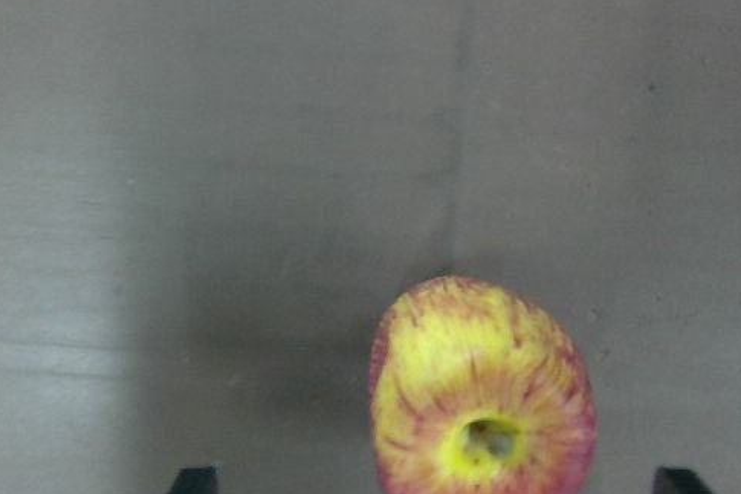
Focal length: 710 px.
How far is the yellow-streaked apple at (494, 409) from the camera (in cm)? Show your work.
True size ≈ 5.8 cm
Endpoints: (372, 409), (593, 409)
Size in the image = 593 − 372 = 221 px
Depth = focal length × true size ÷ size in the image = 710 × 5.8 ÷ 221 = 18.6 cm
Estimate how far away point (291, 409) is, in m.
0.243
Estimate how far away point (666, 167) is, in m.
0.236
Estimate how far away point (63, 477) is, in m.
0.246
